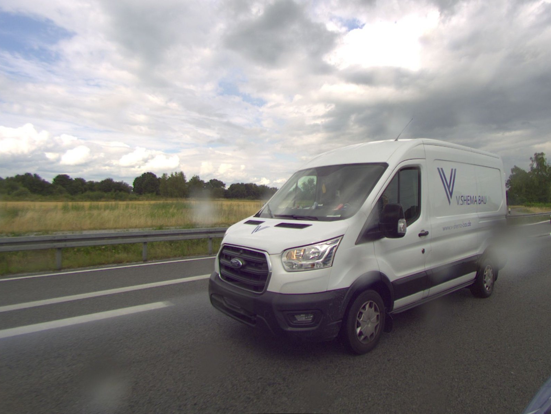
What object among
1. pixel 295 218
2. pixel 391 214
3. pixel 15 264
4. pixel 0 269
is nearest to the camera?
pixel 391 214

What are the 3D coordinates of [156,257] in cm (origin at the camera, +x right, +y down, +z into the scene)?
(-346, 143, 1017)

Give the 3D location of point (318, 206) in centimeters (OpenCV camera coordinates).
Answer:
(57, -1, 452)

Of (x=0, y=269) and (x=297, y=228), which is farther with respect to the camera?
(x=0, y=269)

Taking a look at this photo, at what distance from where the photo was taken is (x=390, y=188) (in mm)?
3834

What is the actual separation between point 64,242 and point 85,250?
9.03ft

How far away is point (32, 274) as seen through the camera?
297 inches

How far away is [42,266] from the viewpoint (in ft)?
28.2

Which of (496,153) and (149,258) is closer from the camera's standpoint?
(496,153)

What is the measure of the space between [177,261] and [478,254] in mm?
6872

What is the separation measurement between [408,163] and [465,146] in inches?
63.9

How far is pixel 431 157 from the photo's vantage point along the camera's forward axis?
434cm

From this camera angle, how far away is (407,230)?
365cm

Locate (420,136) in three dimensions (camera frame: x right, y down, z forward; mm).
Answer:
(1896, -882, 4360)

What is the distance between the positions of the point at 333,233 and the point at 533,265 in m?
7.44

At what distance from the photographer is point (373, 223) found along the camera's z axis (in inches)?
141

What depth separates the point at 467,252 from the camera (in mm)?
4903

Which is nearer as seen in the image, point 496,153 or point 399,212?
point 399,212

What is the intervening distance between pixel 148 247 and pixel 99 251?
1.48 metres

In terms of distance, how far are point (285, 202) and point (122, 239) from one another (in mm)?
5940

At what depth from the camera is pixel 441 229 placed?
4.36 m

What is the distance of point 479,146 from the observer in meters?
5.41

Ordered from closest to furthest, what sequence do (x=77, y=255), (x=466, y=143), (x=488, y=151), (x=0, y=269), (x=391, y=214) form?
1. (x=391, y=214)
2. (x=466, y=143)
3. (x=488, y=151)
4. (x=0, y=269)
5. (x=77, y=255)
